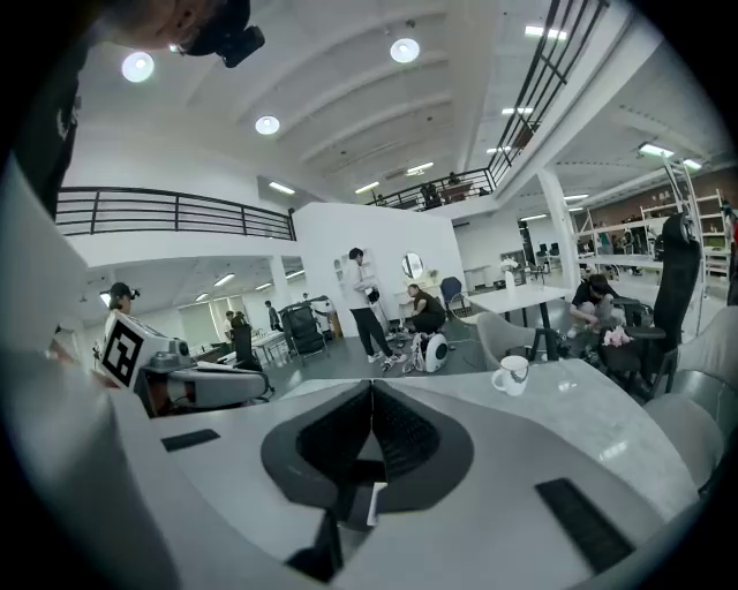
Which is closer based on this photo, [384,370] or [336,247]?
[384,370]

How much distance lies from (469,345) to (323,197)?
24.100ft

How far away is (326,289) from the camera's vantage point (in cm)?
453.8

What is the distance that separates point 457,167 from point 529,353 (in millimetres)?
8700

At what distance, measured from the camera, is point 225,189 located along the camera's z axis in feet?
9.72

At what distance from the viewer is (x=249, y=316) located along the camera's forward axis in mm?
5995

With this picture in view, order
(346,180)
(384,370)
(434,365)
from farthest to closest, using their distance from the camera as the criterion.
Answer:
(346,180) > (384,370) > (434,365)

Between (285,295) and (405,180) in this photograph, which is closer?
(285,295)

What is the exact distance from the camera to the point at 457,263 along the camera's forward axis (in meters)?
3.53

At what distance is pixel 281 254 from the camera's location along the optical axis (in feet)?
13.60

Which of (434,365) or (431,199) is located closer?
(434,365)

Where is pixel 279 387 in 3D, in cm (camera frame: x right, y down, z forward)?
(-137.7, 137.0, 223.9)

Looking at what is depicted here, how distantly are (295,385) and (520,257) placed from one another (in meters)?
7.36

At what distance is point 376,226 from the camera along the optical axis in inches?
154.18

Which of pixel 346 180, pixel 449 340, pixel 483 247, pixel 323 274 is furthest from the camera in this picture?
pixel 346 180

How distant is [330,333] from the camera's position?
421.0cm

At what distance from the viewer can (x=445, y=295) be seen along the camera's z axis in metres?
3.41

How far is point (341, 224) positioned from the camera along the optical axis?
13.641 feet

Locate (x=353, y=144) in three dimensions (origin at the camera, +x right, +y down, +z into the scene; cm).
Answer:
(-67.1, -552.2, 511.6)

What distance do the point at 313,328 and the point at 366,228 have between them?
2581 mm

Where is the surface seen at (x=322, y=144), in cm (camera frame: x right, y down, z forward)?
(-173.2, -530.5, 480.5)

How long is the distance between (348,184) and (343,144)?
2.38m

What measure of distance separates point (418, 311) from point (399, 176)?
7.54 metres
